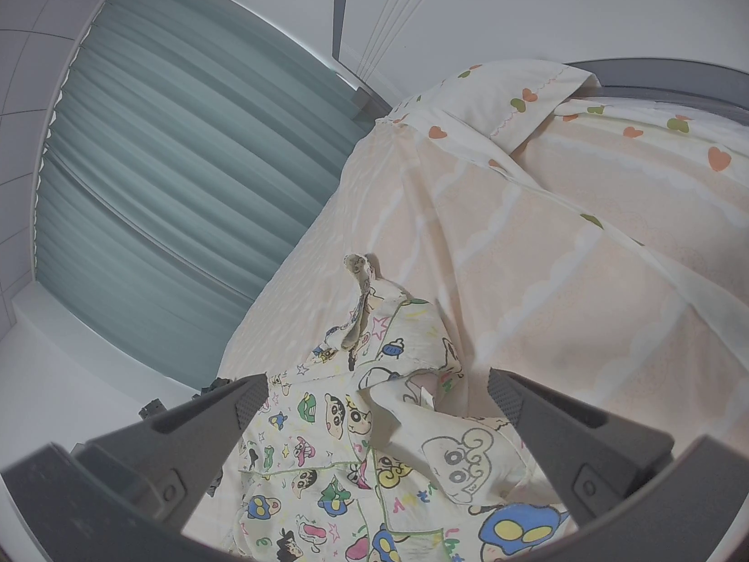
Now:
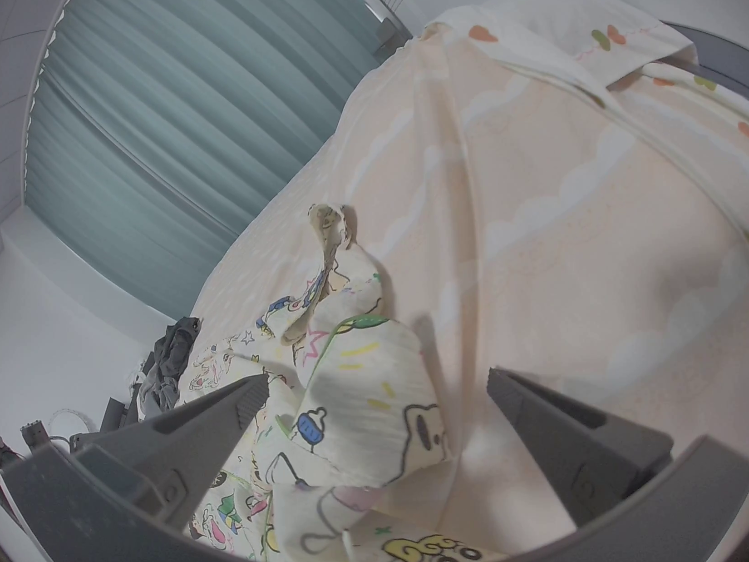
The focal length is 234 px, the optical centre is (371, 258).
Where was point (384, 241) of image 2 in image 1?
[400, 274]
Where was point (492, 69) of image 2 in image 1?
[445, 158]
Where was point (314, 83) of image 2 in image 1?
[306, 152]
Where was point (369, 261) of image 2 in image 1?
[395, 285]
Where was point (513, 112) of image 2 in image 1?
[460, 186]
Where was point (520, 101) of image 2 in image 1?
[463, 178]
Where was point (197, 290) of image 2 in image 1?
[218, 355]
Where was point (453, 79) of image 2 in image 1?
[424, 168]
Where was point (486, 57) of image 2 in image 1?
[441, 150]
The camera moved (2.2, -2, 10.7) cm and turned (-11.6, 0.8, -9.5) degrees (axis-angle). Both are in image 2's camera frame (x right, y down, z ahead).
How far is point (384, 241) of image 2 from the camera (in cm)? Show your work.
In image 1: (400, 274)
Lens distortion: small
With the camera's turn undone = (400, 274) rotated by (11.6, -0.8, 9.5) degrees = (398, 231)
Disparity in x = 398 − 384 = 14 px
Pixels from centre = 398 − 371 = 27 px
Depth = (focal length × move right − pixels from centre × move ahead) ÷ disparity = (234 × 2.2 − 27 × 10.7) ÷ 14 = (514.8 − 288.9) ÷ 14 = 225.9 ÷ 14 = 16.1 cm
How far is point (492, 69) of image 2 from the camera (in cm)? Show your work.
In image 1: (445, 158)
Lens distortion: too large to triangulate
Depth by eye ≈ 12.3 cm
